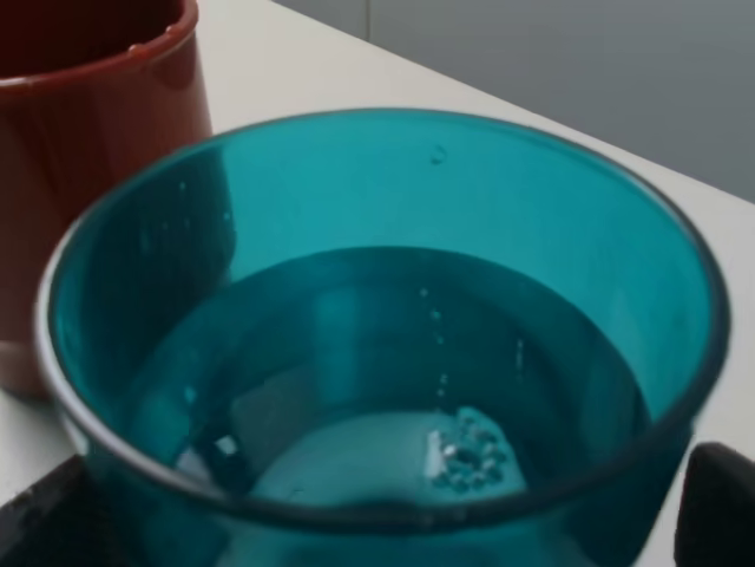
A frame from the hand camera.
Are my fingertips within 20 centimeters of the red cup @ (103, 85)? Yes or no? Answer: yes
